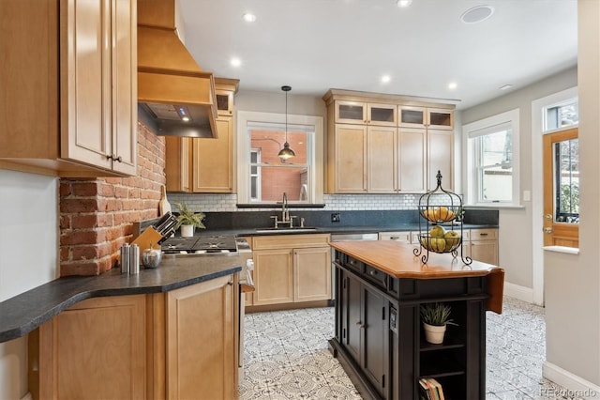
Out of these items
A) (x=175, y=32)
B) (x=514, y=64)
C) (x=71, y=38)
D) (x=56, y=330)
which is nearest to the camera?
(x=71, y=38)

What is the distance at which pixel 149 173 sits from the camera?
255cm

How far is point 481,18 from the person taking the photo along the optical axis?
8.19ft

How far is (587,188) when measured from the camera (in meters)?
2.04

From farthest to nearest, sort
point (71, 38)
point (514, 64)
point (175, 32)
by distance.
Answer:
point (514, 64)
point (175, 32)
point (71, 38)

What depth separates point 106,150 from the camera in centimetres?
129

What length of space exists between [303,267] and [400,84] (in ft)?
8.47

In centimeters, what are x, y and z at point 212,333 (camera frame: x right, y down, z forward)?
(-47, 72, 167)

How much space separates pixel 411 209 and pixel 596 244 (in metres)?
2.80

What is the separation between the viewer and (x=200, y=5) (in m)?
2.31

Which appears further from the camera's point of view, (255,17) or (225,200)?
(225,200)

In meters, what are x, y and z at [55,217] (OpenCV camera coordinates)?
(-1.15, 0.08, 1.47)

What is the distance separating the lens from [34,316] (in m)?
1.01

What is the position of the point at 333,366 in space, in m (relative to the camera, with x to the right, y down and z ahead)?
(0.26, 1.32, 2.46)

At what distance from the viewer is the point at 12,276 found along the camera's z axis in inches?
46.6

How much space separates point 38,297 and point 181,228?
7.37 feet

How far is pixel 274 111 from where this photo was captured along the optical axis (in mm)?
4227

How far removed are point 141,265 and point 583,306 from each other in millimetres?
2810

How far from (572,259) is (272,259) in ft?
8.78

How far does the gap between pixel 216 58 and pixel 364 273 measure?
2567 mm

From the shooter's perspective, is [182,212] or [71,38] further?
[182,212]

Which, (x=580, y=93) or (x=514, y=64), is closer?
(x=580, y=93)

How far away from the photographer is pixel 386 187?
432 cm
